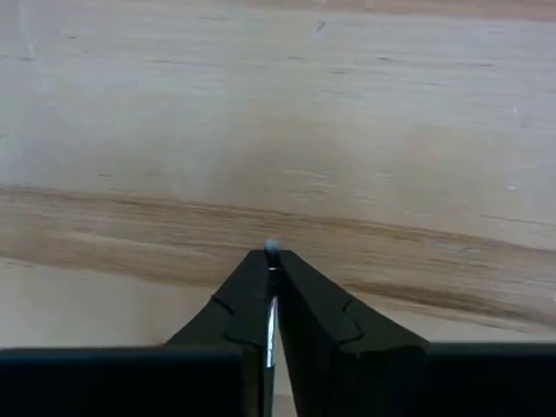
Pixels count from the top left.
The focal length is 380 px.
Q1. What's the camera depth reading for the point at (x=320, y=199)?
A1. 0.108 meters

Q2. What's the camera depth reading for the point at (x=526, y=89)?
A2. 0.103 meters

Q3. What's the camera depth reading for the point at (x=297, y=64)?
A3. 0.101 meters

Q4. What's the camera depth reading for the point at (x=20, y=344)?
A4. 0.116 meters

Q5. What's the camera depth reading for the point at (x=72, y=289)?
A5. 0.113 meters

